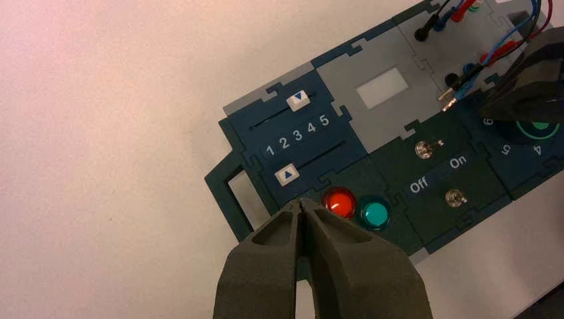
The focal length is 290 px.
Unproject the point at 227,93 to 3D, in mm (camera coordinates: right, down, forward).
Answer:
(-65, -82, 348)

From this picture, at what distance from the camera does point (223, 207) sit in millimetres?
276

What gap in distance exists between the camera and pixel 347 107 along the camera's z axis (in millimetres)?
285

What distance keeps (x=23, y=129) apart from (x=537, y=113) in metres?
0.513

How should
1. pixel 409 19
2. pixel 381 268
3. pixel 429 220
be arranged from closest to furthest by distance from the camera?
pixel 381 268 → pixel 429 220 → pixel 409 19

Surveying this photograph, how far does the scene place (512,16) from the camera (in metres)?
0.307

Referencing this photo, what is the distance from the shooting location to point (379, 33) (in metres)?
0.297

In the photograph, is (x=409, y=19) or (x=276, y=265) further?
(x=409, y=19)

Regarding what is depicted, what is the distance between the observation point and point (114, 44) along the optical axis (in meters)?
0.349

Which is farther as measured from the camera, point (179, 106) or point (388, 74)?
point (179, 106)

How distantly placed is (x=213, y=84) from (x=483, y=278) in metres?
0.408

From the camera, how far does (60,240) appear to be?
1.047 feet

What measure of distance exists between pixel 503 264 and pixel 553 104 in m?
0.233

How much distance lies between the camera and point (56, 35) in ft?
1.136

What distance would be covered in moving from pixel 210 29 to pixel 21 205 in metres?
0.298

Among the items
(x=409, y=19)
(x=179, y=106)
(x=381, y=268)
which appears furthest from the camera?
(x=179, y=106)

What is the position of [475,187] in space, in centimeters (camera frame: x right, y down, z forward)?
(19.0, 2.6, 27.8)

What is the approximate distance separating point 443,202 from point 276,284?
0.849 feet

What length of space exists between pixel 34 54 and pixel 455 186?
0.494 m

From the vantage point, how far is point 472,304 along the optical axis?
1.139 feet

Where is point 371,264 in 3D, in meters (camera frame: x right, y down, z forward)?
(0.024, 0.027, 0.075)

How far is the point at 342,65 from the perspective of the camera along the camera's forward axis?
291 millimetres
